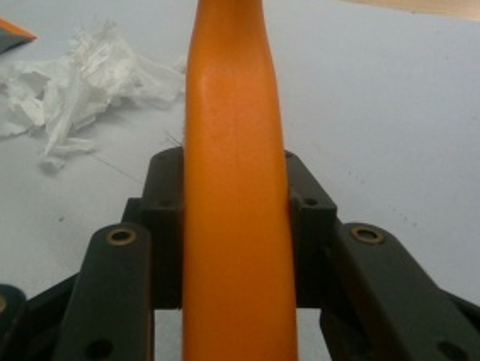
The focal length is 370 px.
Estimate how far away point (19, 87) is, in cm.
30.4
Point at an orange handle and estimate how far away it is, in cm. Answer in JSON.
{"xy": [240, 314], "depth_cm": 6.8}
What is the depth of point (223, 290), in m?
0.070
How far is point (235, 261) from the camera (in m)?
0.072
